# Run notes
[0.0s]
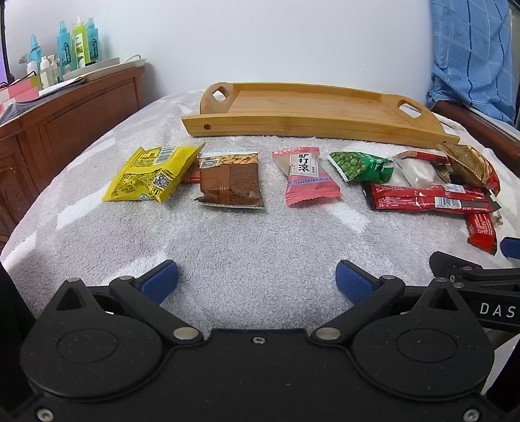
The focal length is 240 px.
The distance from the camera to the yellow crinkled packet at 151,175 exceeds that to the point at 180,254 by 31 mm.
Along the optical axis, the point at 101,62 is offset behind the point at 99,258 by 257 mm.
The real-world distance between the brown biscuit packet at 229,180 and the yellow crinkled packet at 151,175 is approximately 68 mm.
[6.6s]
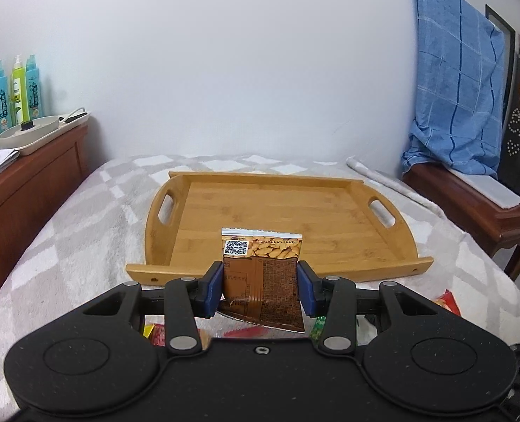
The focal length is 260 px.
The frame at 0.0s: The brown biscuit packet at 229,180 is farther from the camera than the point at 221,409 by 151 mm.
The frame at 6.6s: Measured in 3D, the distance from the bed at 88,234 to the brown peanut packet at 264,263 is 325 mm.
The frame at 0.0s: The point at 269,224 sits 177 mm from the camera.
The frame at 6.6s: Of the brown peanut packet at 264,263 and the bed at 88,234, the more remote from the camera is the bed.
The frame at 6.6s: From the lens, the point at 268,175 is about 484 mm away.
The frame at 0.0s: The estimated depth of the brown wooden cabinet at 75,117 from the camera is 352 mm.
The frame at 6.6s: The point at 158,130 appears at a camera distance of 654 mm.
